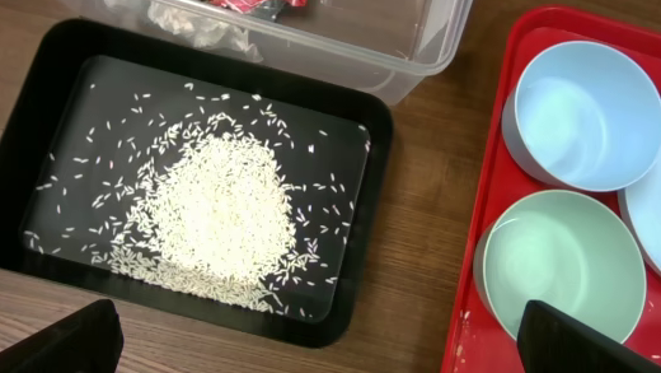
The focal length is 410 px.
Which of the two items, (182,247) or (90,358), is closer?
(90,358)

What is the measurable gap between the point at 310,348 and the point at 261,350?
1.49 inches

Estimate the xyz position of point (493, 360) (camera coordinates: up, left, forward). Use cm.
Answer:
(-13.7, -12.8, 32.8)

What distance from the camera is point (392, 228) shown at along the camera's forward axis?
340 mm

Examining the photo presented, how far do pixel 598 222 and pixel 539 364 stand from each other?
27.7 centimetres

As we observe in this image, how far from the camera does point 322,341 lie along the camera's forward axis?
30.3 centimetres

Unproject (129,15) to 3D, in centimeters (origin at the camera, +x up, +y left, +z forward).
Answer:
(13.0, 15.4, 30.6)

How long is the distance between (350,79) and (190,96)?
137 mm

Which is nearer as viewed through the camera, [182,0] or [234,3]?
[182,0]

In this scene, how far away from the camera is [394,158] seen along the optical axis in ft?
1.148

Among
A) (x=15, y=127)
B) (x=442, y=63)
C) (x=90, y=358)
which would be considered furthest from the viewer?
(x=15, y=127)

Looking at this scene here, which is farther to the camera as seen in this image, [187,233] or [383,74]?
[187,233]

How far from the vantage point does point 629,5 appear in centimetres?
39.2

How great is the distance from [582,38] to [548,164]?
0.424 ft

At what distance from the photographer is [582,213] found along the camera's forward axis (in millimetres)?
320

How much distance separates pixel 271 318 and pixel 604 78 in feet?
1.104

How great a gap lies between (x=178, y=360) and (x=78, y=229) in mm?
128

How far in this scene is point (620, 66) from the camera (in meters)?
0.331

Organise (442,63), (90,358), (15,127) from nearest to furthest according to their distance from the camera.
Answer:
(90,358), (442,63), (15,127)

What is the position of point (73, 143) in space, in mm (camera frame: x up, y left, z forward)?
(35, 209, 328)

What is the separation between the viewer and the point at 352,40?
0.362 m

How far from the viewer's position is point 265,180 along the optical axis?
33.4 cm

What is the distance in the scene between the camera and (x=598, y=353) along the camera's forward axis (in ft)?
0.232
